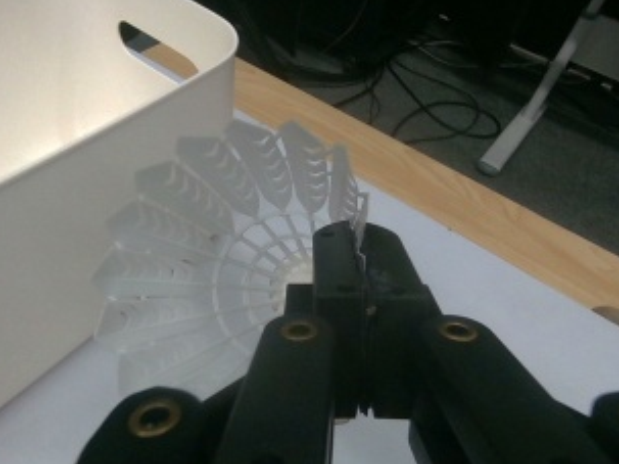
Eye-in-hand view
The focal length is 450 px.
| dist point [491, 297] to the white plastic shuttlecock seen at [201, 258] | 0.251 meters. |
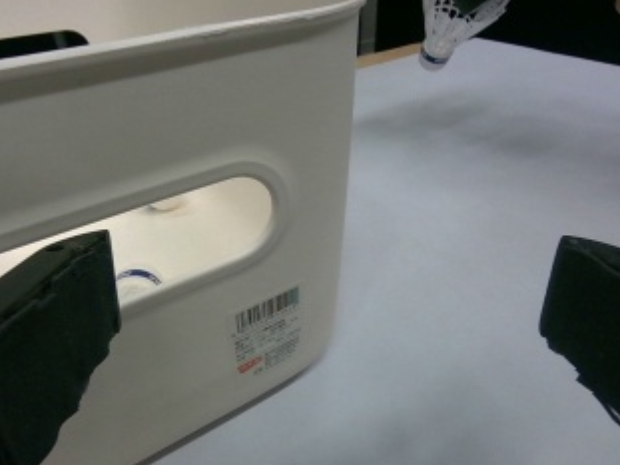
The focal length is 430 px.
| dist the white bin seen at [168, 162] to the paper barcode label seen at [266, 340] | 0.081 meters. |
